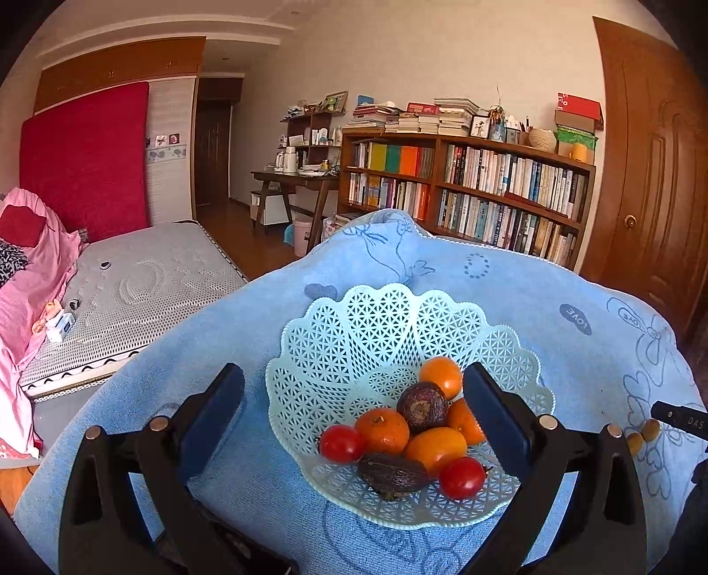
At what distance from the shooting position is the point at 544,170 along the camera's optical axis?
0.914 m

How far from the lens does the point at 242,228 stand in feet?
10.085

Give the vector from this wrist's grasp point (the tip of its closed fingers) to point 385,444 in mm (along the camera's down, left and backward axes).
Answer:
(62, -22, -19)

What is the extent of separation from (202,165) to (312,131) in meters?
3.439

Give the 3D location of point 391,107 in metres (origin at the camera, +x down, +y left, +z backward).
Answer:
(-1.127, -0.250, -1.404)

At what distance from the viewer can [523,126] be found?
92.7 centimetres

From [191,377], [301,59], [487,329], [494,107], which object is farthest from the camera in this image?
[301,59]

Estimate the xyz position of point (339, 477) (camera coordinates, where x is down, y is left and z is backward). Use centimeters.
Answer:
(11.0, 0.7, -13.2)

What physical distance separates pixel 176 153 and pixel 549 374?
3746mm

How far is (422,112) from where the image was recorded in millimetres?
1242

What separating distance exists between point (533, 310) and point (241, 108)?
5.330 metres

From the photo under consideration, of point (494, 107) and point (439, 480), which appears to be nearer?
point (439, 480)

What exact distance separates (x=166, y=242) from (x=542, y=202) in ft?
7.146

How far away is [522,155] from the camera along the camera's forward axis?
3.207ft

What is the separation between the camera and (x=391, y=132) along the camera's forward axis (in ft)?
4.743

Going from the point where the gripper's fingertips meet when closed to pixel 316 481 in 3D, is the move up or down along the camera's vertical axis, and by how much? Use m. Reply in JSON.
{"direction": "down", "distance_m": 0.060}

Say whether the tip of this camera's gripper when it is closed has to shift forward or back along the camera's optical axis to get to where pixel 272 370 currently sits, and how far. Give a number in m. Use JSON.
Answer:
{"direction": "forward", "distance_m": 0.034}

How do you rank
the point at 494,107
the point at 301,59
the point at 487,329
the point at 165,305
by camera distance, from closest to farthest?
the point at 487,329, the point at 165,305, the point at 494,107, the point at 301,59

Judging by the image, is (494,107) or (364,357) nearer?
(364,357)

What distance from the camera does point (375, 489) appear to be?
0.416 ft

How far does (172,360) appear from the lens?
6.20 inches

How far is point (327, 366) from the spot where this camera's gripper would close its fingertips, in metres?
0.097

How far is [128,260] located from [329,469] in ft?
5.608

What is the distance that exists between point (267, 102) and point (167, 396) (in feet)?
13.537

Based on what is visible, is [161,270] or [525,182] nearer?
[525,182]

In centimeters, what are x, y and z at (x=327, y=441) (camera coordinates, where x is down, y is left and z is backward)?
(9.0, 1.4, -14.4)

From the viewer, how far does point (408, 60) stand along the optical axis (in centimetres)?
138.5
